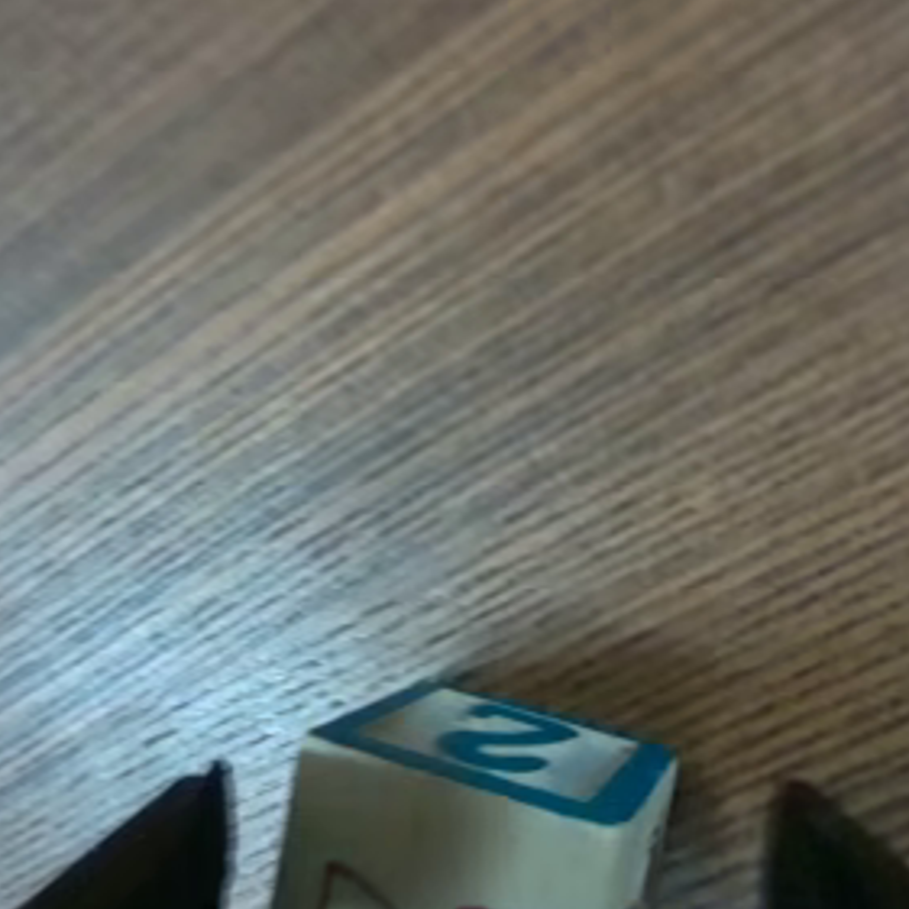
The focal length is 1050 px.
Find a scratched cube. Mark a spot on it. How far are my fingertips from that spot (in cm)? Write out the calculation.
Where the fingertips would meet: pixel (495, 829), depth ≈ 9.5 cm
Scratched cube: pixel (477, 823), depth ≈ 8.6 cm
Forward = object depth − fingertip depth = 8.6 − 9.5 = -0.9 cm
Right of the fingertips ≈ -0.2 cm
Down from the fingertips ≈ -0.4 cm
Straight-line distance = √(forward² + right² + down²) = √((-0.9)² + (-0.2)² + (-0.4)²) = 1.0 cm
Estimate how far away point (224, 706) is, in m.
0.13
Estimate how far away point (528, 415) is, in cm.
11.7
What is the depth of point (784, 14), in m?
0.11
